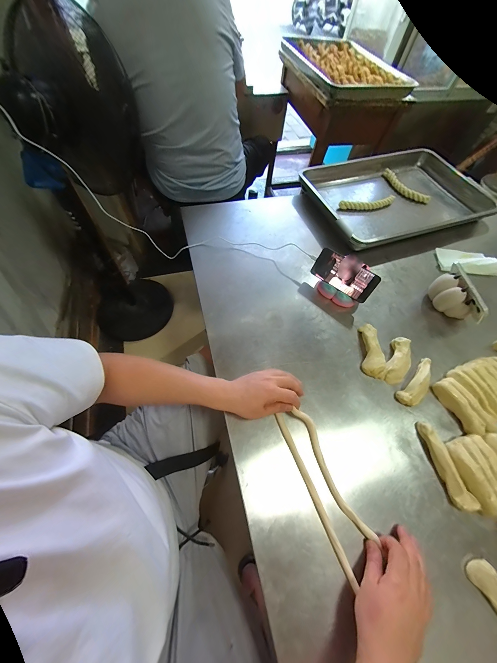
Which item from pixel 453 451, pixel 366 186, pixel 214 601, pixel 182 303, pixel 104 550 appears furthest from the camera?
pixel 182 303

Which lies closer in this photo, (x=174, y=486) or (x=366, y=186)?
(x=174, y=486)

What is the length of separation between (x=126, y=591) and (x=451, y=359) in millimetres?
749

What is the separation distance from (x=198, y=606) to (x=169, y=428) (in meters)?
0.301

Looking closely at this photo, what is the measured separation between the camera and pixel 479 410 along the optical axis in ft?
1.595

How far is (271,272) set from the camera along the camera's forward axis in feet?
2.194

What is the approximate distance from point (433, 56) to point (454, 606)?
2638 mm

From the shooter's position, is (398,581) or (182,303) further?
(182,303)

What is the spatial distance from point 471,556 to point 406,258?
28.12 inches

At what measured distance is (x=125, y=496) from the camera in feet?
0.930

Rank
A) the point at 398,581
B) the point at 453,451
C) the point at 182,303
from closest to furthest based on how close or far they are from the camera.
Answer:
the point at 398,581
the point at 453,451
the point at 182,303

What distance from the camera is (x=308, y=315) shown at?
0.606 meters

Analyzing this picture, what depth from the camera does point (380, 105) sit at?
981 millimetres

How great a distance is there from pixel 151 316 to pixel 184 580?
1.309m

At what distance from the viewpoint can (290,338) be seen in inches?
22.22

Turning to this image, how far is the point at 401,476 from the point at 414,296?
47.6cm

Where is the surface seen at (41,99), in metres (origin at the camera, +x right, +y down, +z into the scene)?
(-0.451, -0.507, 0.510)

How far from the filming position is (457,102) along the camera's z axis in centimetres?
166.9

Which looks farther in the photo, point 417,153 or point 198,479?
point 417,153

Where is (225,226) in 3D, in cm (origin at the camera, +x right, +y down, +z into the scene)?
(-7.8, -36.2, 80.6)

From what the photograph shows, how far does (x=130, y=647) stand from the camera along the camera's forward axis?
0.238 m

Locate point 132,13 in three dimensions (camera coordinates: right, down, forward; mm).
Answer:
(-277, -760, 558)

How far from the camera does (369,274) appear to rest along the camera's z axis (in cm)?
57.7
